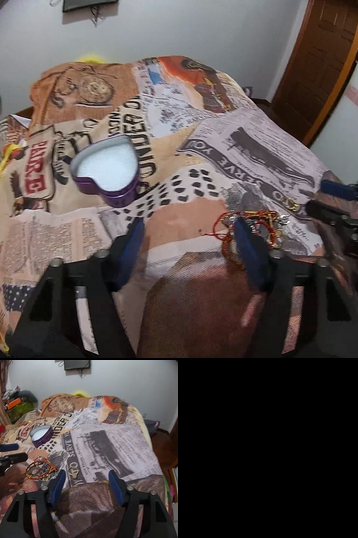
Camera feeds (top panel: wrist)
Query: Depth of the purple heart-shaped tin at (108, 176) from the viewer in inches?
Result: 7.9
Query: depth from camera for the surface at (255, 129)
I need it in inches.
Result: 12.5
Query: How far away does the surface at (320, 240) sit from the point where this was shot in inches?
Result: 4.7
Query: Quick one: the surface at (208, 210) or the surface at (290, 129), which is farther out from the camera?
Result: surface at (290, 129)
